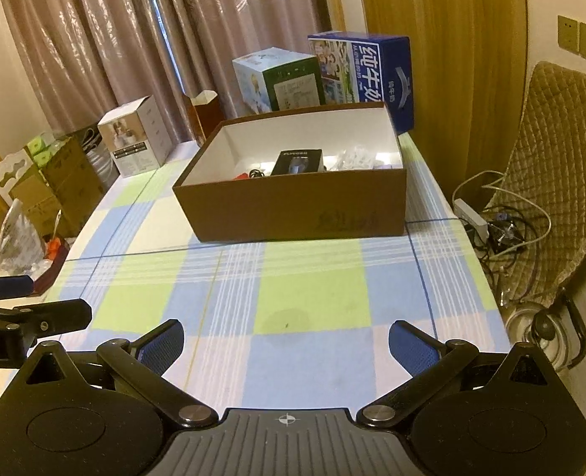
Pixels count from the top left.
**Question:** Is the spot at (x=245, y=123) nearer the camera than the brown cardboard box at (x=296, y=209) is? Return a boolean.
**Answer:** False

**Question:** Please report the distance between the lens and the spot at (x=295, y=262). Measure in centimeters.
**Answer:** Around 46.0 cm

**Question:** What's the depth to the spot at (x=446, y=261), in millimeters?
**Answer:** Around 403 mm

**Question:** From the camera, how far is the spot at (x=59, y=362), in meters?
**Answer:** Around 0.061 m

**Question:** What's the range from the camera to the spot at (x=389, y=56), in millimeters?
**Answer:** Around 541 mm

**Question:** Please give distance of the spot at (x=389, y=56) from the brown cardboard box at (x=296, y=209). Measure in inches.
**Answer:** Around 15.5 in

